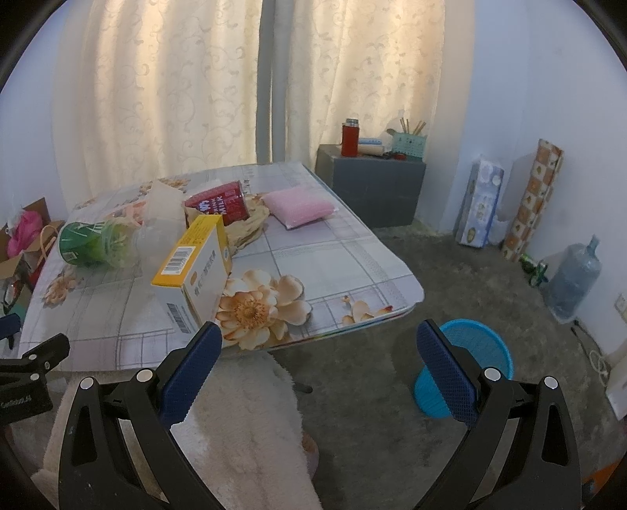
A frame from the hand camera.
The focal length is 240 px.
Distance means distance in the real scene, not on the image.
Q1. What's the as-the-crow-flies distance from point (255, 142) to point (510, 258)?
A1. ~156.3 centimeters

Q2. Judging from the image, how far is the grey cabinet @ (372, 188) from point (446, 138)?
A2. ~54.6 centimeters

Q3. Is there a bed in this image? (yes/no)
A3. No

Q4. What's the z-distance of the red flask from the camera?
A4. ~98.7 centimeters

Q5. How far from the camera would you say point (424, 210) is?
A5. ~136.3 centimeters

